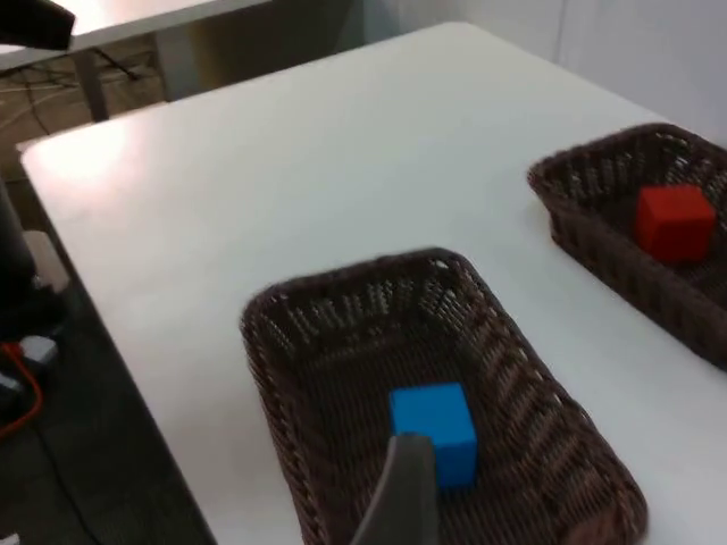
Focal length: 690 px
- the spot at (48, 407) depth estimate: 154.7cm
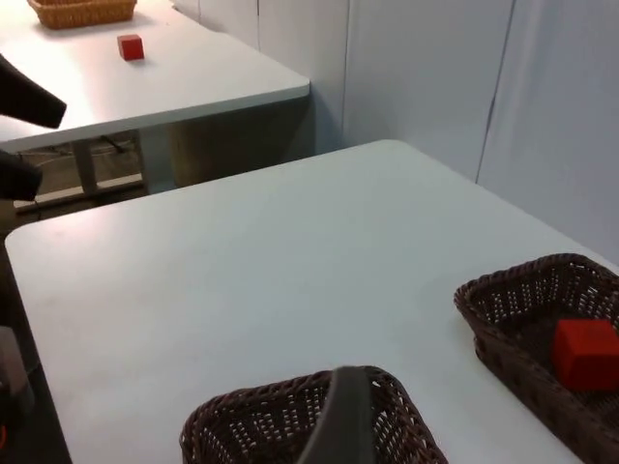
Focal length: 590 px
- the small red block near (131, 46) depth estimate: 143.5cm
